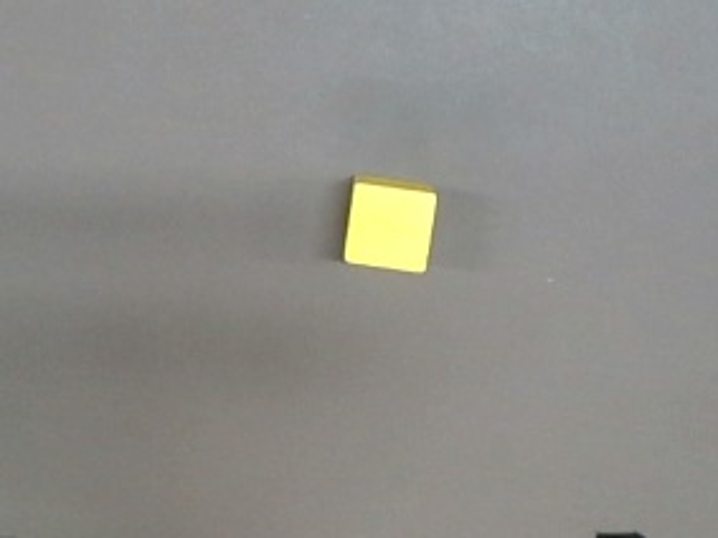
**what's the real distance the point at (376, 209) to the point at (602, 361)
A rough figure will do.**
189 mm or so.

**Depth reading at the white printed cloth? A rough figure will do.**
I can't find the white printed cloth in this picture.

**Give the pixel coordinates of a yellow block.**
(391, 227)

